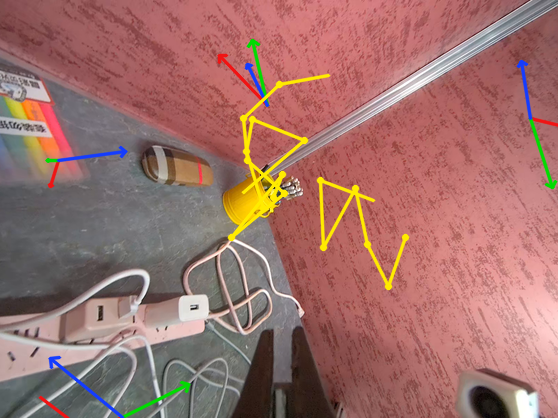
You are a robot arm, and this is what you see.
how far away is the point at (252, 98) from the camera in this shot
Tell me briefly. Depth: 53.6 centimeters.
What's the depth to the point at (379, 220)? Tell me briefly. Around 70.9 centimeters.
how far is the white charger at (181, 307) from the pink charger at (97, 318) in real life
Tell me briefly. Just about 7.8 centimeters.
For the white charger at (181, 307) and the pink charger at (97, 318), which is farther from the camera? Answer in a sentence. The farther one is the white charger.
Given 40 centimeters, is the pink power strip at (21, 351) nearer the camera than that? yes
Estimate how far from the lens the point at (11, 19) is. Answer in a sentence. The depth is 28.7 centimeters.
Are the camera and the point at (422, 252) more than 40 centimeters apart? yes
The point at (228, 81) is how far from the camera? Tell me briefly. 47.1 centimeters, roughly.
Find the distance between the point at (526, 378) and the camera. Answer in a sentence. That's 54.0 centimeters.
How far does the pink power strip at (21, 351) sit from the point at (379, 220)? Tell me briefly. Around 73.1 centimeters.
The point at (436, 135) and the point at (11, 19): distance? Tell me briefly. Around 86.5 centimeters.
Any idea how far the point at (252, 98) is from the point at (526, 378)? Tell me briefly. Around 87.5 centimeters.
